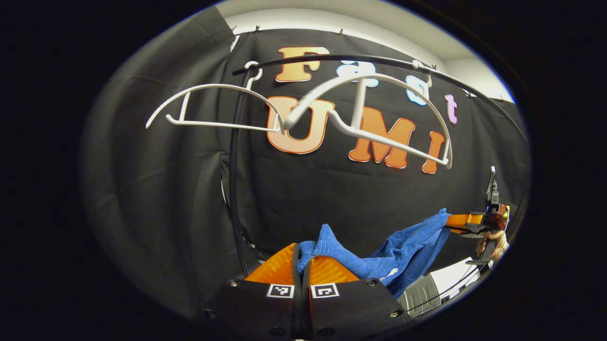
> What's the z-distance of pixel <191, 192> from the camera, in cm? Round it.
About 59 cm.
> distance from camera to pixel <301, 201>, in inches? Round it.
About 34 in.
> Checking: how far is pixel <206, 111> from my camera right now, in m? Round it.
About 0.58 m.
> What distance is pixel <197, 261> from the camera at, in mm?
About 571 mm.
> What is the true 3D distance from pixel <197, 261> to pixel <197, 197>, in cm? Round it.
About 46 cm.
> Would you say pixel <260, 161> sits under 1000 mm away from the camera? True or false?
True.
